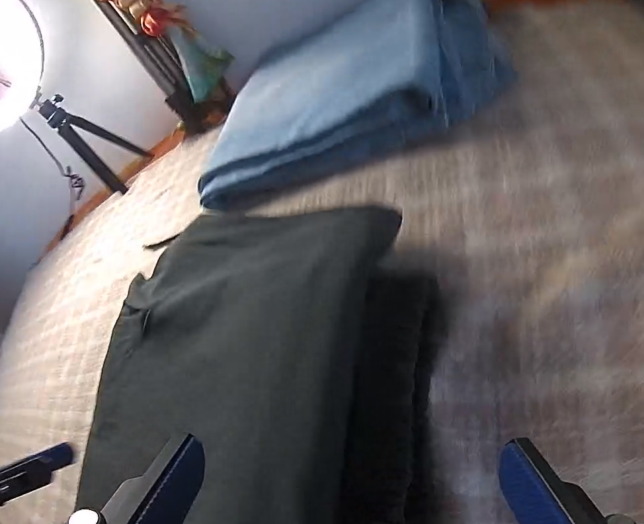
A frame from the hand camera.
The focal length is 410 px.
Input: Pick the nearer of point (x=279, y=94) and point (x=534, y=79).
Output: It's point (x=534, y=79).
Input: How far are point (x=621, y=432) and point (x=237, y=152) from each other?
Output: The distance is about 31.2 cm.
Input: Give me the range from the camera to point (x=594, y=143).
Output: The camera is 19.3 cm from point (x=594, y=143).
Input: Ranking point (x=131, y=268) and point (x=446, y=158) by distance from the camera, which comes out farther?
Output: Looks like point (x=131, y=268).
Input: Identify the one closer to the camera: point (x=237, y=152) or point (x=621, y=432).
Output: Looks like point (x=621, y=432).
